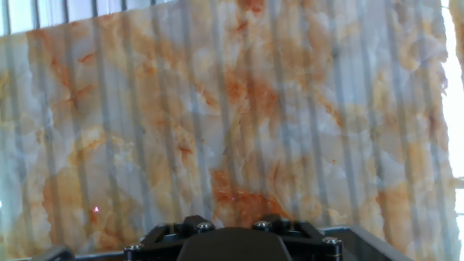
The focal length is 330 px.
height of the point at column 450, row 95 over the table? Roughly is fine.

About 0 millimeters

